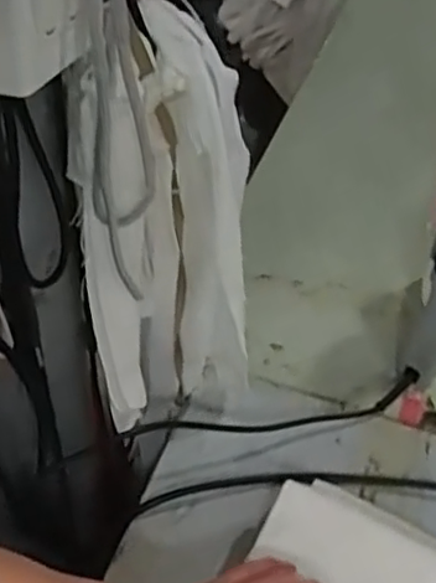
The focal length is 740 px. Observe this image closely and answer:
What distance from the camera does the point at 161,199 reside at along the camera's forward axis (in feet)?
1.539

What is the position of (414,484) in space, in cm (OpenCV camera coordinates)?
(15.9, 15.5, 60.7)

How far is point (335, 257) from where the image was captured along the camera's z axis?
3.120 feet

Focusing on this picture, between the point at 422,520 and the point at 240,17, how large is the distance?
1.412m

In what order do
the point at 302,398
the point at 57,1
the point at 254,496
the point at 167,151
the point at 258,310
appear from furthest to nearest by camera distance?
1. the point at 258,310
2. the point at 302,398
3. the point at 254,496
4. the point at 167,151
5. the point at 57,1

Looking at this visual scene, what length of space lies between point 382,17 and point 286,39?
0.592 meters

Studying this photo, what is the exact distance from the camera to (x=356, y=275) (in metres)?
0.944

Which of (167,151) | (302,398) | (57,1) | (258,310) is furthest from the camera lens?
(258,310)

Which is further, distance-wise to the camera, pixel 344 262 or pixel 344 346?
pixel 344 262

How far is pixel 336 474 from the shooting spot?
609 mm

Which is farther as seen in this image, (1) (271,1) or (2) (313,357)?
(1) (271,1)

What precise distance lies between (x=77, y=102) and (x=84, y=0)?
6.7 centimetres

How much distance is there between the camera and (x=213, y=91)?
0.441 meters

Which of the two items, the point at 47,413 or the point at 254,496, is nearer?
the point at 47,413

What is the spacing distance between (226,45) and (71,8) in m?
1.563

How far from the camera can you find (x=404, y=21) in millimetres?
1162

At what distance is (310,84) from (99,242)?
2.465 feet

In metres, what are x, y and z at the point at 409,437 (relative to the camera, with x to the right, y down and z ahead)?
(0.164, 0.124, 0.640)

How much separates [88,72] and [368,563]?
36.2cm

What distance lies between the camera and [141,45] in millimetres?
388

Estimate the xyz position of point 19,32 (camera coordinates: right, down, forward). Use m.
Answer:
(-0.087, -0.113, 0.317)

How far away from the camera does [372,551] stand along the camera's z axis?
0.511 meters

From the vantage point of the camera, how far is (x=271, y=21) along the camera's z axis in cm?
169.8
